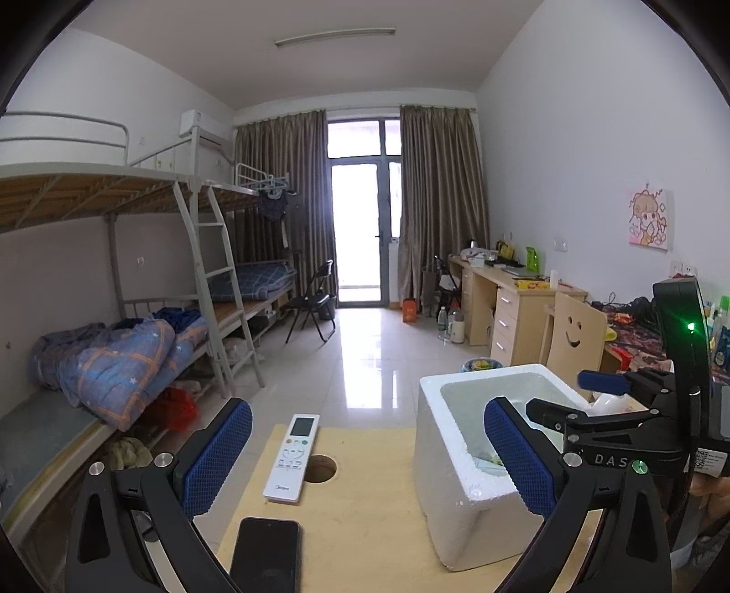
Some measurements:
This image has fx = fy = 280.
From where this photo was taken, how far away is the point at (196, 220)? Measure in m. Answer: 1.40
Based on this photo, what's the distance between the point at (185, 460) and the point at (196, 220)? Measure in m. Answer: 1.76
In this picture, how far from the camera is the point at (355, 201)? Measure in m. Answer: 3.47
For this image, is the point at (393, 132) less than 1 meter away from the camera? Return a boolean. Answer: false
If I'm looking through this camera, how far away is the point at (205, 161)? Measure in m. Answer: 2.60
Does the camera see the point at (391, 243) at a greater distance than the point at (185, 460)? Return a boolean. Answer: true
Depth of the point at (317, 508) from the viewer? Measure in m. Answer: 0.30
